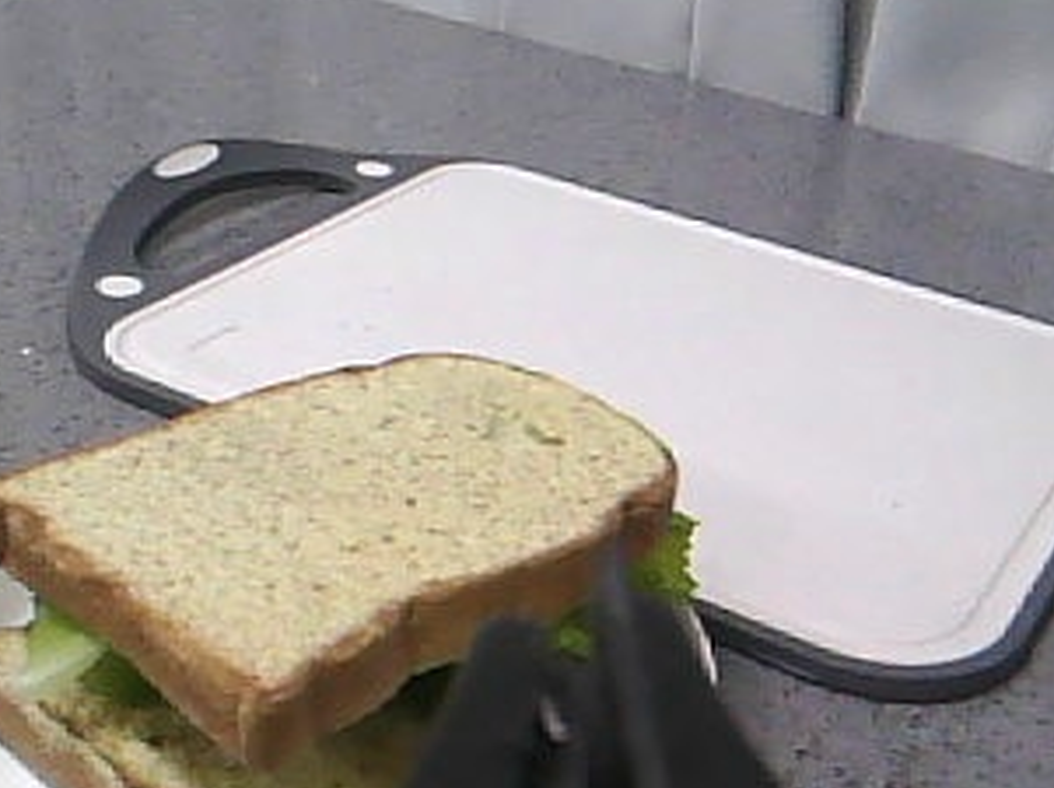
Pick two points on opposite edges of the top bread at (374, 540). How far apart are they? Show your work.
Real span ~ 13.8 cm
Edge pixels: (100, 633), (664, 444)
Span in the image = sqrt((664 - 100)**2 + (633 - 444)**2) = 595 px
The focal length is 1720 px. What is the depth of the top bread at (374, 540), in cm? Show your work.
Depth = focal length * real span / span in the image = 1720 * 13.8 / 595 = 39.9 cm
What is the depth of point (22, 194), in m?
0.69
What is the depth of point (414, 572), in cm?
35.7
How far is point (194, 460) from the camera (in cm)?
40.4
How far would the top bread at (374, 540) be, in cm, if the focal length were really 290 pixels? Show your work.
Depth = focal length * real span / span in the image = 290 * 13.8 / 595 = 6.7 cm
